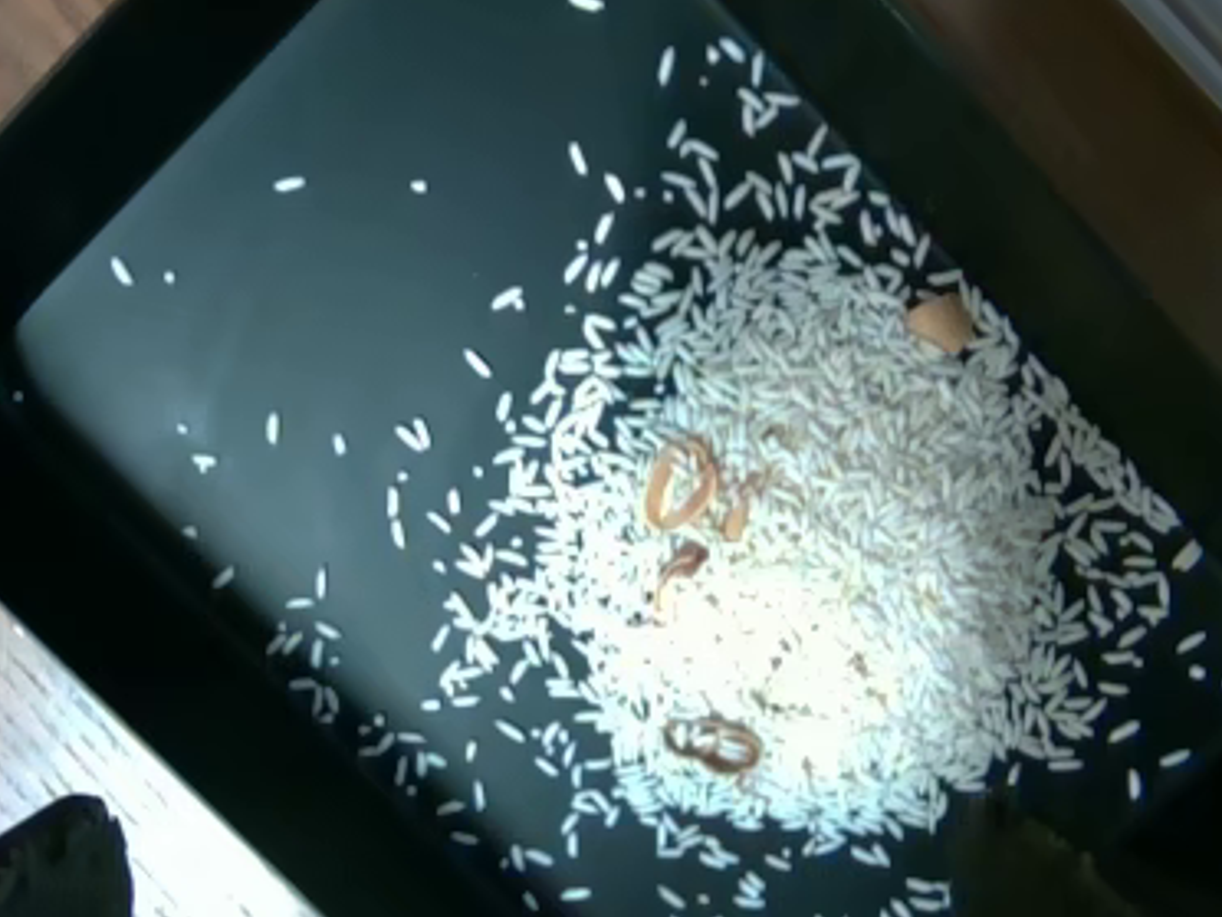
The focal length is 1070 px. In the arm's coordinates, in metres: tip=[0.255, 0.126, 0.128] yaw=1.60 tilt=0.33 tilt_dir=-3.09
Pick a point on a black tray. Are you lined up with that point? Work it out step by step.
Black tray: at (21, 369)
Where the gripper would land: (532, 552)
Gap right in the image: about -0.110 m
Gap up in the image: about 0.038 m
Image right, in the arm's axes = (cos(yaw), sin(yaw)) = (cos(1.60), sin(1.60)) = (-0.029, 1.000)
Image up, in the arm's axes = (-sin(yaw), cos(yaw)) = (-1.000, -0.029)
Move = gap right * image right + gap up * image up = -0.110 * (-0.029, 1.000) + 0.038 * (-1.000, -0.029) = (-0.035, -0.111) m
New position = tip + move = (0.255, 0.126) + (-0.035, -0.111) = (0.220, 0.015) m
Distance to move = sqrt((-0.035)^2 + (-0.111)^2) = 0.116 m
Lined up (within 0.02 m)? 0.116 >= 0.02, so no
